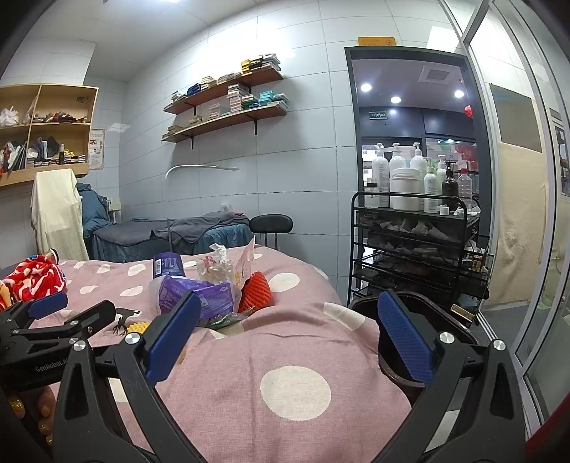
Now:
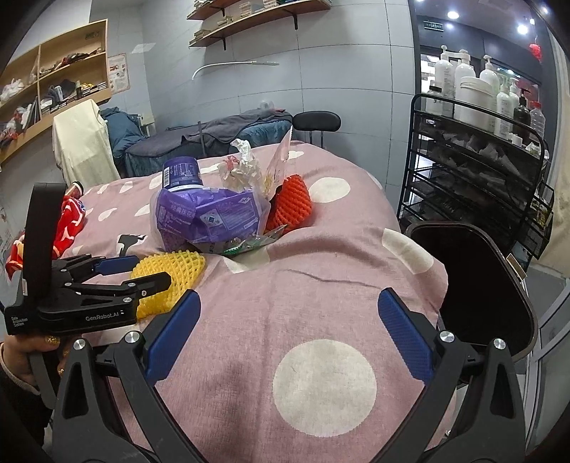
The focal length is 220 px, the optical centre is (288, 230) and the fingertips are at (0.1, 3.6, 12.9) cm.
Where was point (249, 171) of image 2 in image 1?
[227, 268]
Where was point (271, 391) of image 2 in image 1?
[260, 393]
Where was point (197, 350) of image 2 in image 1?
[203, 379]
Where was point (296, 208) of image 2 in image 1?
[260, 295]
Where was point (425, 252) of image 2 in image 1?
[358, 314]
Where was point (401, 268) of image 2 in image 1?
[338, 325]
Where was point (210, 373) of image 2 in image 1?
[216, 389]
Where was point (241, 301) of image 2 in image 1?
[229, 351]
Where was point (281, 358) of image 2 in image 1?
[263, 376]
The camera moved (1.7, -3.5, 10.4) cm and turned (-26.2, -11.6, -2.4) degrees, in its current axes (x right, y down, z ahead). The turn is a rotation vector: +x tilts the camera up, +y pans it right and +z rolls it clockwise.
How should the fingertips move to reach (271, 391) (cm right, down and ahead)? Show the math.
In image 1: (260, 393)
Lens distortion: too large to triangulate
Depth by eye ~ 11.0 cm
Right of the camera ~ -1.1 cm
Down from the camera ~ 10.0 cm
From the fingertips = (right, down, depth) - fingertips = (-1.1, 10.0, 11.0) - (0.1, 3.6, 12.9) = (-1.2, 6.4, -1.9) cm
Is that point where the fingertips would close? no
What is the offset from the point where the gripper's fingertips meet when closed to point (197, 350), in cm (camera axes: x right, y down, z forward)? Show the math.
In image 1: (203, 379)
Lens distortion: too large to triangulate
Depth by eye ~ 13.3 cm
Right of the camera ~ -6.6 cm
Down from the camera ~ 8.7 cm
From the fingertips = (right, down, depth) - fingertips = (-6.6, 8.7, 13.3) - (0.1, 3.6, 12.9) = (-6.7, 5.1, 0.4) cm
Is that point where the fingertips would close? no
